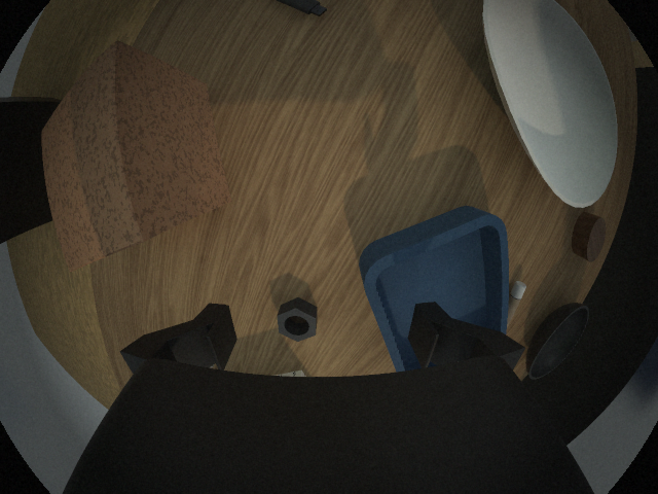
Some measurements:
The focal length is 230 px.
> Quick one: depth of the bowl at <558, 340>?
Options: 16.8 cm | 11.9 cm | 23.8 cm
16.8 cm
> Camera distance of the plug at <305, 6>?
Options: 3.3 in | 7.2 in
3.3 in
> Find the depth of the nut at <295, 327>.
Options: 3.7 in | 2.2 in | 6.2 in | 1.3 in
6.2 in
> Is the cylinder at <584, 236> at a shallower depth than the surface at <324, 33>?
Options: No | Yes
No
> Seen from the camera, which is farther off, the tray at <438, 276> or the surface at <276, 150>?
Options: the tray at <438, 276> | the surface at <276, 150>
the tray at <438, 276>
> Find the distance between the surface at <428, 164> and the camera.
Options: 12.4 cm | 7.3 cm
12.4 cm
